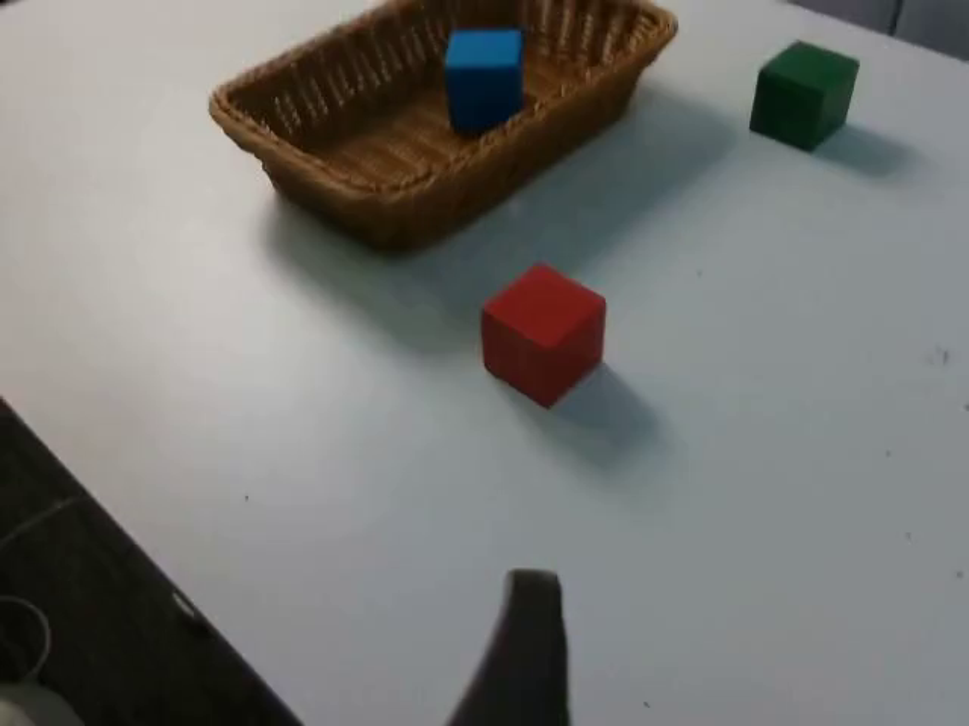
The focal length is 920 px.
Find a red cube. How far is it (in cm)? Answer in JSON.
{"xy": [542, 333], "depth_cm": 48.9}
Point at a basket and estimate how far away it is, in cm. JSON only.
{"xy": [438, 114], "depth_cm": 70.4}
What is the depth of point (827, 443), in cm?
49.3
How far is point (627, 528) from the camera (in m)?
0.46
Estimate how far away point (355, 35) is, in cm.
68.6
